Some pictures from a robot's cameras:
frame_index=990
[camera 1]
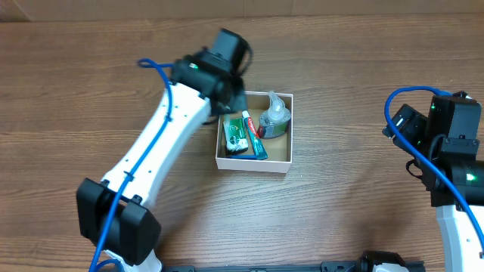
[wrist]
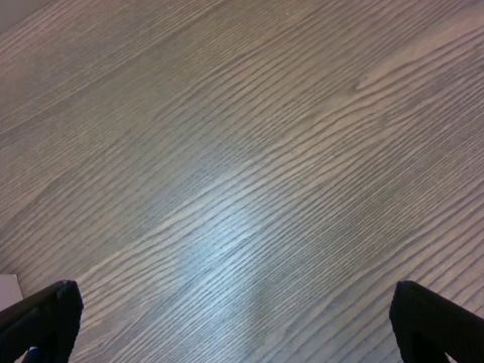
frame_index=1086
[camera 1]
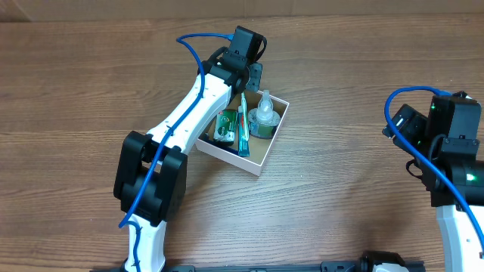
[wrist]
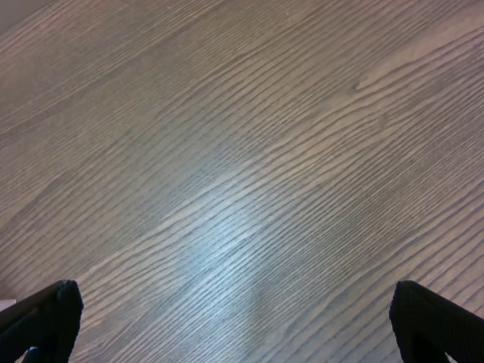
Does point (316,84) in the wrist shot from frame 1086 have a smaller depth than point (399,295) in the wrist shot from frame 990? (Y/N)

N.

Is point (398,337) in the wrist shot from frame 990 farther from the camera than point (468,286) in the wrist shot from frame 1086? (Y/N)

N.

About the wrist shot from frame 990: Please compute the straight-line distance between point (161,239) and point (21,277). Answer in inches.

6.6 in.

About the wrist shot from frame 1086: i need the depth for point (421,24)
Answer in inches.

15.9 in.

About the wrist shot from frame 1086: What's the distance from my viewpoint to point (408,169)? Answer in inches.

14.0 in.

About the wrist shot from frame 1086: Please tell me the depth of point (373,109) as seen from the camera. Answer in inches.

14.9 in.

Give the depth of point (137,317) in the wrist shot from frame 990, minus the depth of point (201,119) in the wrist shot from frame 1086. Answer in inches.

-2.2 in.

